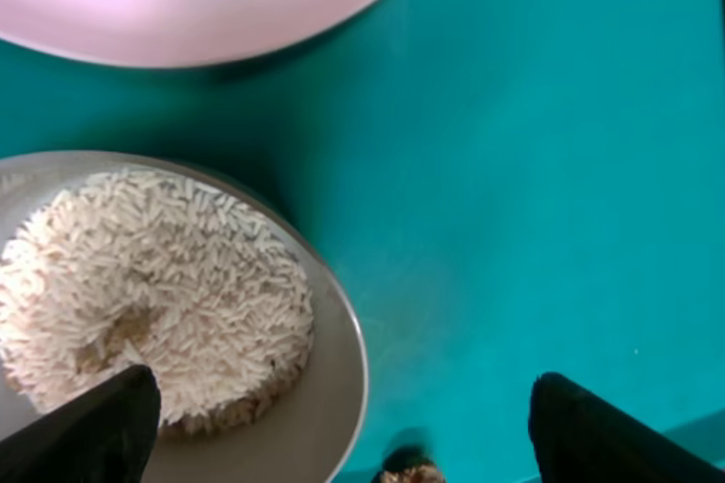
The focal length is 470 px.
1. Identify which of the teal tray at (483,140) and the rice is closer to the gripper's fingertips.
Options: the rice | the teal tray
the rice
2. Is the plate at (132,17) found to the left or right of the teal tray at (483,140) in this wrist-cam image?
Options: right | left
left
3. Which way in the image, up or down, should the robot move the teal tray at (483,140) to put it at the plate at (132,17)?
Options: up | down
up
